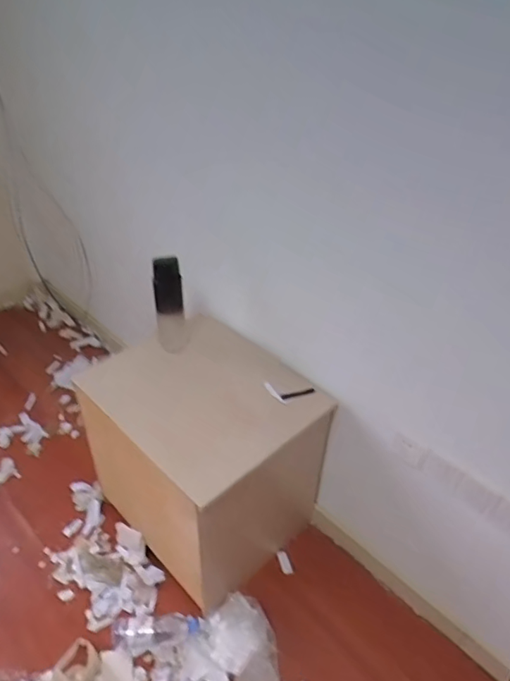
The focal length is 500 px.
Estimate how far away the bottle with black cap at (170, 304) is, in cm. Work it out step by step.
Opposite edges: (165, 257), (174, 353)
Physical span ≈ 25.6 cm
Span in pixels = √((174 − 165)² + (353 − 257)²) = 96 px
Depth = focal length × physical span ÷ span in pixels = 500 × 25.6 ÷ 96 = 133.3 cm
